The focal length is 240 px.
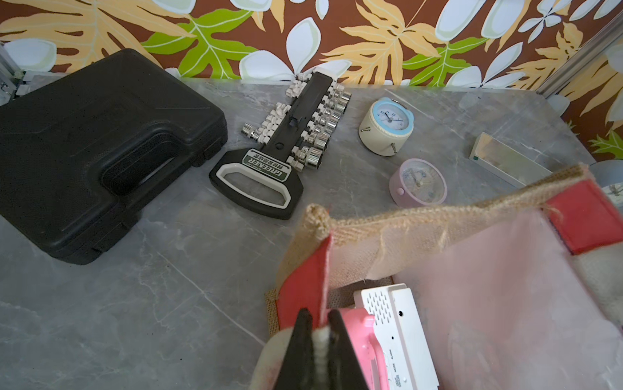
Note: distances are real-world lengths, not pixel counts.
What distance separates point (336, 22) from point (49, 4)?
0.42 metres

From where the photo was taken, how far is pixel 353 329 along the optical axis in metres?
0.23

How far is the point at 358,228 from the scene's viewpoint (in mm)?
114

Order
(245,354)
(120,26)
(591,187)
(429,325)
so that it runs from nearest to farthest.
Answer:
(591,187)
(429,325)
(245,354)
(120,26)

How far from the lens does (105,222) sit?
263 millimetres

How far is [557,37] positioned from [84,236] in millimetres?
941

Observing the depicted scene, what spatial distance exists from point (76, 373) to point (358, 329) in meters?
0.27

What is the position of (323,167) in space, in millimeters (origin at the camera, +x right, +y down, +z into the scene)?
(21, -43, 406)

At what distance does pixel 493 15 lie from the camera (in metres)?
0.47

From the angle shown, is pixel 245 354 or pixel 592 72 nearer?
pixel 245 354

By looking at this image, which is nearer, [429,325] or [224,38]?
[429,325]

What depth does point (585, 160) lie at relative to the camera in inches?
21.81

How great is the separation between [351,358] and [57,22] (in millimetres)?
556

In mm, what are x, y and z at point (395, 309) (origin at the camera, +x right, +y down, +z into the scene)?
(85, 107, 247)

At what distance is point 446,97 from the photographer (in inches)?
22.11

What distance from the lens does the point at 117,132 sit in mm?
292

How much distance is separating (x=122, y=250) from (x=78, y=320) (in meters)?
0.07

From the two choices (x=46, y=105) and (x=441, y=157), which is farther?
(x=441, y=157)

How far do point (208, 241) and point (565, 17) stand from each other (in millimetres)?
825

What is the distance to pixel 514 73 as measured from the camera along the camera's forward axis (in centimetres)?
62.0

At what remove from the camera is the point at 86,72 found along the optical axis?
1.058 ft

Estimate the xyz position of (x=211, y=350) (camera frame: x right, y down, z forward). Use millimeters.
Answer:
(-106, 156, 271)

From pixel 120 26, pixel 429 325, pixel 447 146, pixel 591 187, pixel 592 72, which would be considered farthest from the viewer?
pixel 592 72
